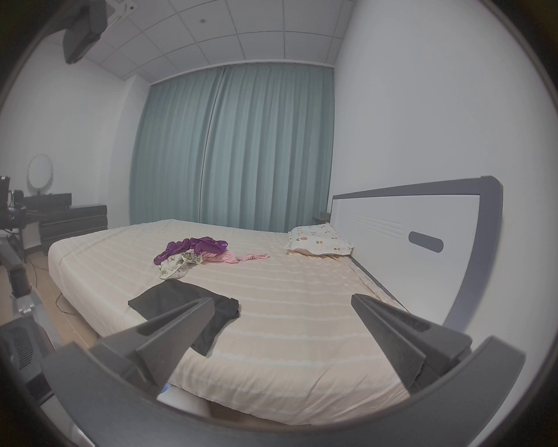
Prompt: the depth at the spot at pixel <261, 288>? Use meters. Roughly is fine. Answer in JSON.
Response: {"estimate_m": 0.56}

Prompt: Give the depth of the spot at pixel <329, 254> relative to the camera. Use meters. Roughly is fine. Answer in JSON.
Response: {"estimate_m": 0.95}

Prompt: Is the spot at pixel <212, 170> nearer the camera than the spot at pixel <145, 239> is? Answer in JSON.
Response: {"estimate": false}

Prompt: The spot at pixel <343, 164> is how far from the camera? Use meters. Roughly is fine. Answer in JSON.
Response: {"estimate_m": 1.35}

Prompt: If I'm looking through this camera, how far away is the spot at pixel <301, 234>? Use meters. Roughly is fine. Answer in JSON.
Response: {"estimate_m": 1.18}

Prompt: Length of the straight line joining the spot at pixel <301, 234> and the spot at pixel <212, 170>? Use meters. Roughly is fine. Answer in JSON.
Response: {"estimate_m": 1.53}

